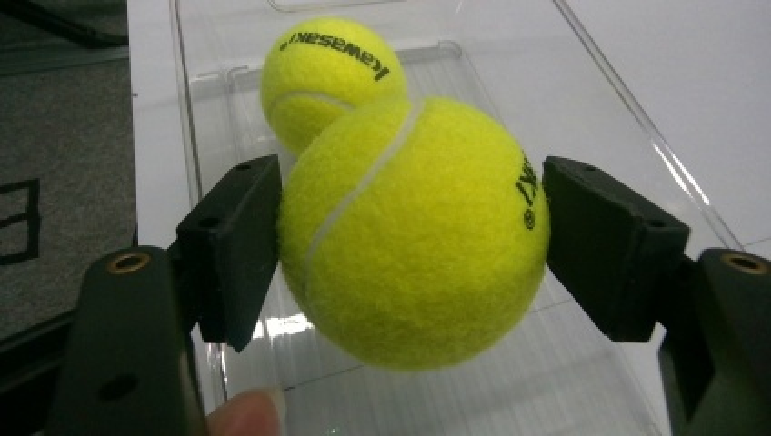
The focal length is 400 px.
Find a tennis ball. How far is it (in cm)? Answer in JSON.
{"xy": [413, 217], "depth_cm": 8.2}
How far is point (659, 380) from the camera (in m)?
0.169
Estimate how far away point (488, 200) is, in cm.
8.4
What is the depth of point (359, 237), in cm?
8.4
